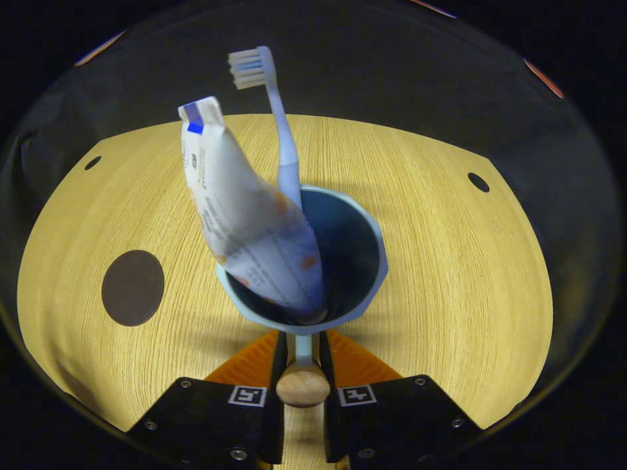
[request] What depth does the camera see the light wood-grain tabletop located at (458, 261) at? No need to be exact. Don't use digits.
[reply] two hundred twenty-nine millimetres
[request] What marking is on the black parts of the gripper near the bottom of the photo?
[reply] Each side has a small square black-and-white marker on it.
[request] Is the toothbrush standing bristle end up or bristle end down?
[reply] bristle end up
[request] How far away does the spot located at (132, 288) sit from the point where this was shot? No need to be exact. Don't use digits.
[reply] one hundred sixty-five millimetres
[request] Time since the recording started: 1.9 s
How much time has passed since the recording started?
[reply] 1.9 seconds have passed since the recording started.
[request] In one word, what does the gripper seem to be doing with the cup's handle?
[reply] Grasping
